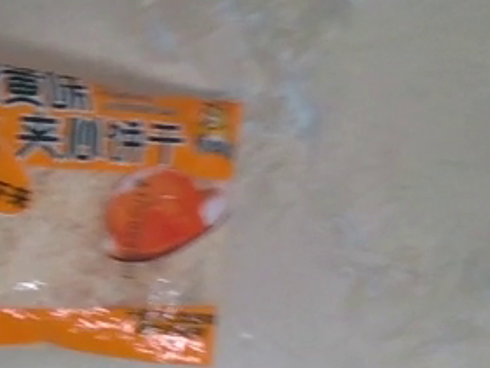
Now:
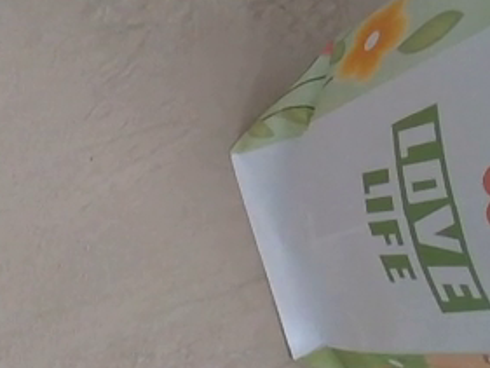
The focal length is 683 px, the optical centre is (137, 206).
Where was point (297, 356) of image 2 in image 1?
out of view
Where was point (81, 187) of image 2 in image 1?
out of view
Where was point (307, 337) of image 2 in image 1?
out of view
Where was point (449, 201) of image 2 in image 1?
out of view
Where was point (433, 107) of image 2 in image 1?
out of view
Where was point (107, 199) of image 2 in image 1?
out of view
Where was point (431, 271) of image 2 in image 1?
out of view
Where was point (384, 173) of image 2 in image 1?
out of view
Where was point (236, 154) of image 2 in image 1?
out of view
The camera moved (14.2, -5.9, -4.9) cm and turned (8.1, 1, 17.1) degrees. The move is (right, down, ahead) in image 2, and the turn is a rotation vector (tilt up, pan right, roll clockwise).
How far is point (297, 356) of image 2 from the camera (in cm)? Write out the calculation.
In image 1: out of view, so can't triangulate
Estimated depth ≈ 33.9 cm
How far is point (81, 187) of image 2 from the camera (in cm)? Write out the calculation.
In image 1: out of view, so can't triangulate
Estimated depth ≈ 31.1 cm
